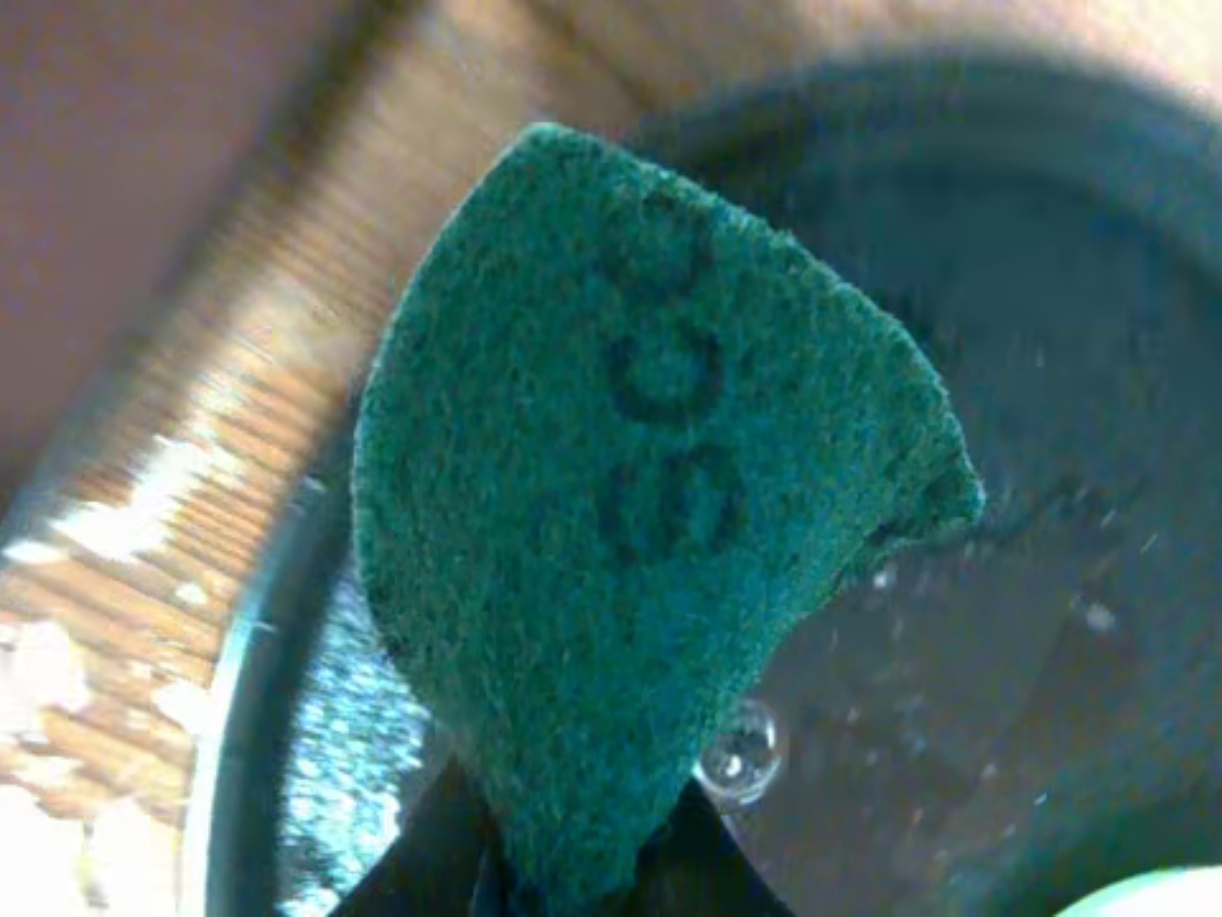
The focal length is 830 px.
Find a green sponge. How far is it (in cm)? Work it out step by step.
Pixel: (663, 447)
Opposite edges: (413, 682), (811, 259)
Apparent size = √((811 − 413)² + (682 − 259)²) = 581 px
Physical size ≈ 5.1 cm
Depth = focal length × physical size ÷ apparent size = 830 × 5.1 ÷ 581 = 7.3 cm
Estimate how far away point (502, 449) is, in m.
0.070
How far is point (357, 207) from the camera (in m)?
0.170
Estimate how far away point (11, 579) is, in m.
0.159
